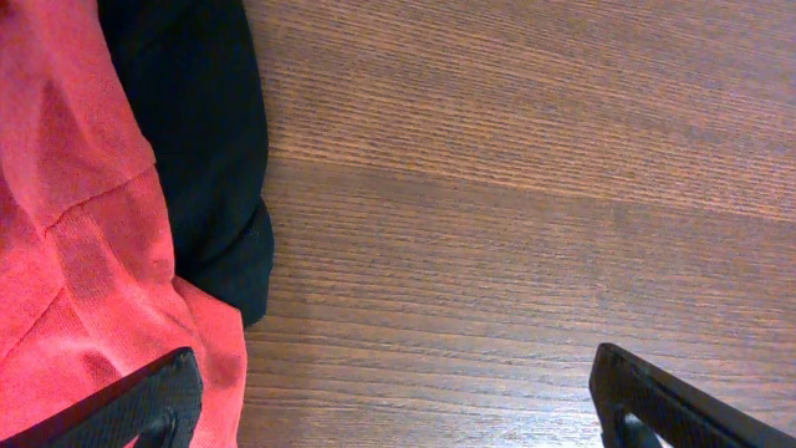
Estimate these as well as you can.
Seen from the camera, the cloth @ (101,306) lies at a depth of 11.6 cm.
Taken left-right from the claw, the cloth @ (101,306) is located 8.6 cm left.
